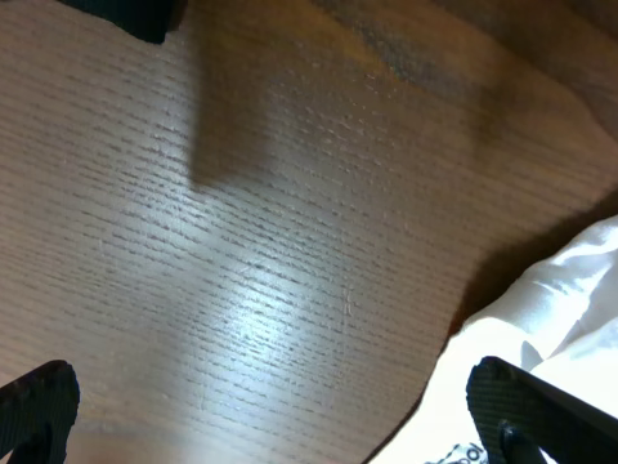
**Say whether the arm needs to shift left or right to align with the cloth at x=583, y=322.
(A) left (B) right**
(B)

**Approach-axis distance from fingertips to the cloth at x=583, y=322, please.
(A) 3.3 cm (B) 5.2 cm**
(B)

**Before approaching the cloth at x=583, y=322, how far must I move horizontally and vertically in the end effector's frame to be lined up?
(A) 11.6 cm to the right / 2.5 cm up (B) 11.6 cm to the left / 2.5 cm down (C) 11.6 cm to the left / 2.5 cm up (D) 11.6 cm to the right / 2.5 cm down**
(D)

